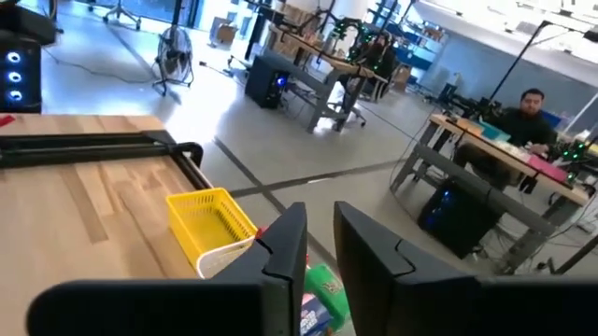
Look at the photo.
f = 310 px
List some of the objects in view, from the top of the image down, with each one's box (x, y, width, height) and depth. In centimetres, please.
- cardboard box: [216, 24, 21, 21]; 519.9 cm
- standing fan: [153, 25, 41, 71]; 310.1 cm
- cardboard box: [423, 28, 20, 13]; 503.0 cm
- black computer tower: [245, 56, 44, 53]; 352.2 cm
- cardboard box: [394, 65, 17, 26]; 539.9 cm
- teal bin: [477, 121, 33, 21]; 265.9 cm
- pink sheet: [528, 155, 39, 27]; 234.7 cm
- black computer tower: [418, 180, 85, 79]; 244.5 cm
- yellow plastic basket: [166, 189, 91, 78]; 56.3 cm
- green package: [305, 264, 45, 67]; 37.5 cm
- blue package: [300, 294, 32, 42]; 32.5 cm

